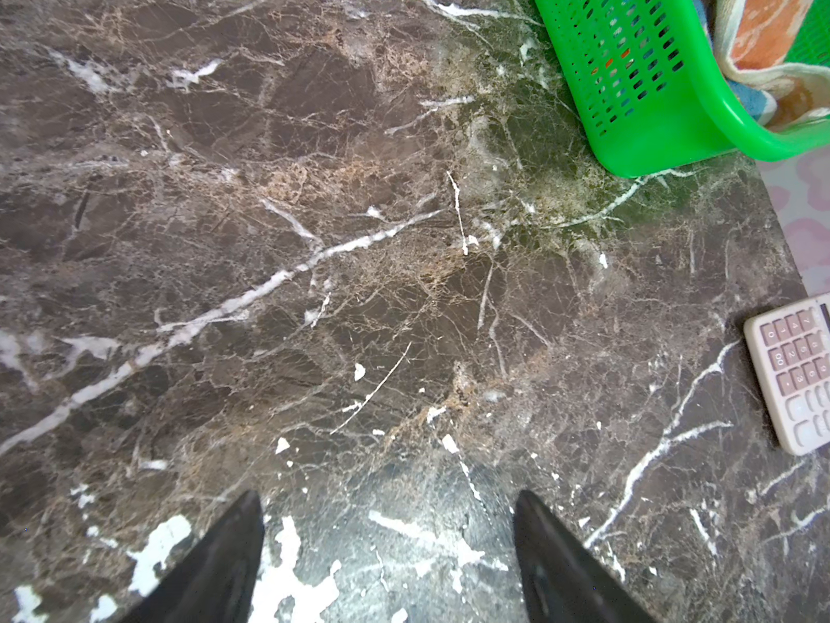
Side of the towel at (756, 27) the gripper is on (as seen in the image): left
To bring the green basket at (663, 113) to the horizontal middle of the image, push it to the left.
